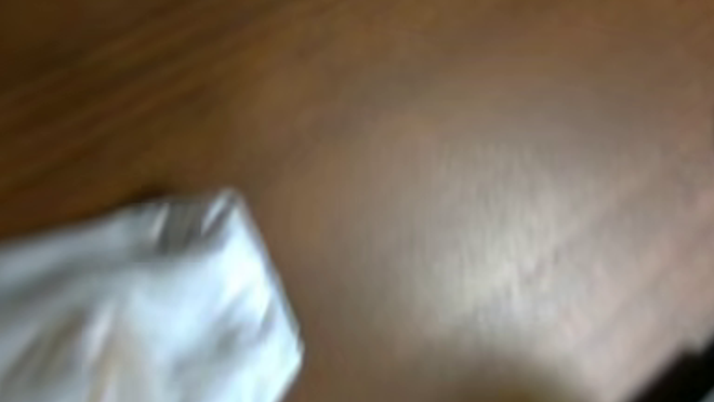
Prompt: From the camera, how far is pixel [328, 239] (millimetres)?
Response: That's 302 millimetres.

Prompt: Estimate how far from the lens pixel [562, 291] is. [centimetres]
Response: Somewhere near 35.9 centimetres.

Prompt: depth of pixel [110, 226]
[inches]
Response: Maybe 10.0 inches.

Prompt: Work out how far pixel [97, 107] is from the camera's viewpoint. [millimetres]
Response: 260 millimetres.

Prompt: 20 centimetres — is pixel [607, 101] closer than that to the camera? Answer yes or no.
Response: No

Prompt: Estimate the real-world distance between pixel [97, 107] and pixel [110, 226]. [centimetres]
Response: approx 5.3 centimetres

